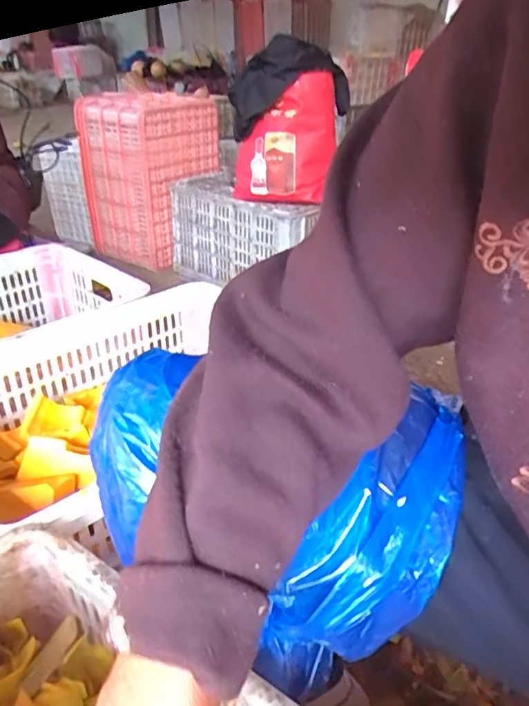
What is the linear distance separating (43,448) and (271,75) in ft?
3.289

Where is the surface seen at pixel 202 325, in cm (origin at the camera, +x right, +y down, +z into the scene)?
(-11.2, -5.0, 97.7)

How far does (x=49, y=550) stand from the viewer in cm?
46.7

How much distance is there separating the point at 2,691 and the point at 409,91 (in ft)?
1.580

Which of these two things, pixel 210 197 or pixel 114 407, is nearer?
pixel 114 407

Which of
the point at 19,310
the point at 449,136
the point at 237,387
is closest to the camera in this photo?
the point at 449,136

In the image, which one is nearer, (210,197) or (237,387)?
(237,387)

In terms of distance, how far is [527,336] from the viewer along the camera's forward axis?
23.2cm

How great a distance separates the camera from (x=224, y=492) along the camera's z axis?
25.7 centimetres

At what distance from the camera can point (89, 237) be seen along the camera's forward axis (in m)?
1.877

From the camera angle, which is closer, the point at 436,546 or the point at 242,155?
the point at 436,546

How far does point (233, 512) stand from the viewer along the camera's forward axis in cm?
25.7

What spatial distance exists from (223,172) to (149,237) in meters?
0.320

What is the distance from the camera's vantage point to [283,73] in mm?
1228

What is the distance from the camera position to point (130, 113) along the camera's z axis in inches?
60.40

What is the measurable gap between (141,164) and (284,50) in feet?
1.690

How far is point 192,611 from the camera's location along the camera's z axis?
0.229 m

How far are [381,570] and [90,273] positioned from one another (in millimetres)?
885

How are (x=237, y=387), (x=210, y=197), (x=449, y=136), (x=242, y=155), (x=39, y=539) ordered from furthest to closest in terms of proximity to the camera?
(x=210, y=197) > (x=242, y=155) > (x=39, y=539) > (x=237, y=387) > (x=449, y=136)

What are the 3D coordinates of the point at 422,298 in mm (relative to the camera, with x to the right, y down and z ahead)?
(74, -26, 255)

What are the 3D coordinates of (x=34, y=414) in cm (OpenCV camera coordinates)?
(-30.8, 8.3, 73.1)

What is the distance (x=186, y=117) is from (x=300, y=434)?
1.490 m

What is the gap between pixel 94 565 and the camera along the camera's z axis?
0.447m
